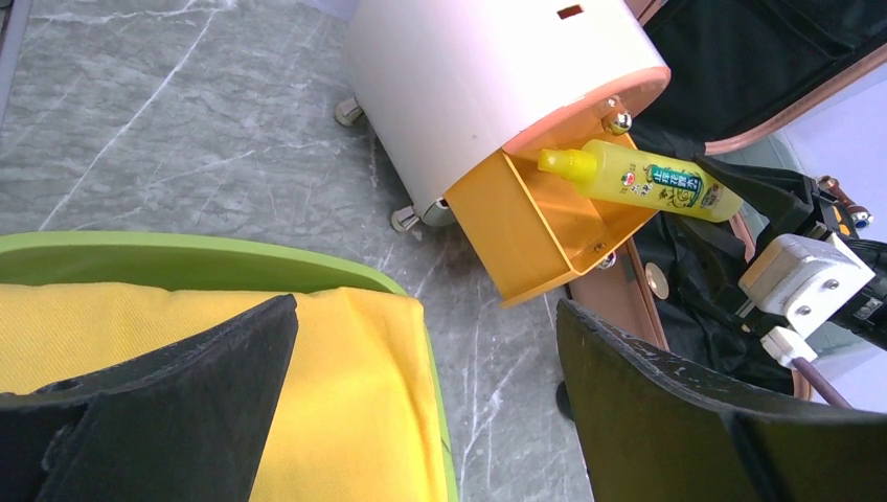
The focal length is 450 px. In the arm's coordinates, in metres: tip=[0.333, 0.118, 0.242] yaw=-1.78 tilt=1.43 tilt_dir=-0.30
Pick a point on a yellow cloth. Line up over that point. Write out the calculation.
Yellow cloth: at (353, 447)
Where the gripper would land: (249, 411)
Offset right in the picture ~ 0.046 m
Offset up in the picture ~ -0.027 m
Picture right, in the arm's axes = (cos(yaw), sin(yaw)) = (cos(-1.78), sin(-1.78)) = (-0.208, -0.978)
Picture up, in the arm's axes = (-sin(yaw), cos(yaw)) = (0.978, -0.208)
Move = offset right * picture right + offset up * picture up = 0.046 * (-0.208, -0.978) + (-0.027) * (0.978, -0.208) = (-0.036, -0.039) m
Goal = tip + move = (0.333, 0.118) + (-0.036, -0.039) = (0.297, 0.079) m
Distance to move = sqrt((-0.036)**2 + (-0.039)**2) = 0.053 m
Lined up to begin with (within 0.02 m)? 0.053 >= 0.02, so no
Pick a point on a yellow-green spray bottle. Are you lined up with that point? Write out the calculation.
Yellow-green spray bottle: at (620, 175)
Where the gripper would land: (249, 411)
Offset right in the picture ~ 0.183 m
Offset up in the picture ~ 0.162 m
Picture right, in the arm's axes = (cos(yaw), sin(yaw)) = (cos(-1.78), sin(-1.78)) = (-0.208, -0.978)
Picture up, in the arm's axes = (-sin(yaw), cos(yaw)) = (0.978, -0.208)
Move = offset right * picture right + offset up * picture up = 0.183 * (-0.208, -0.978) + 0.162 * (0.978, -0.208) = (0.120, -0.213) m
Goal = tip + move = (0.333, 0.118) + (0.120, -0.213) = (0.453, -0.095) m
Distance to move = sqrt(0.120**2 + (-0.213)**2) = 0.244 m
Lined up (within 0.02 m)? 0.244 >= 0.02, so no
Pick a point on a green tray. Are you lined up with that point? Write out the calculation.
Green tray: at (174, 261)
Where the gripper would land: (249, 411)
Offset right in the picture ~ -0.075 m
Offset up in the picture ~ 0.063 m
Picture right, in the arm's axes = (cos(yaw), sin(yaw)) = (cos(-1.78), sin(-1.78)) = (-0.208, -0.978)
Picture up, in the arm's axes = (-sin(yaw), cos(yaw)) = (0.978, -0.208)
Move = offset right * picture right + offset up * picture up = -0.075 * (-0.208, -0.978) + 0.063 * (0.978, -0.208) = (0.077, 0.060) m
Goal = tip + move = (0.333, 0.118) + (0.077, 0.060) = (0.410, 0.178) m
Distance to move = sqrt(0.077**2 + 0.060**2) = 0.098 m
Lined up (within 0.02 m)? 0.098 >= 0.02, so no
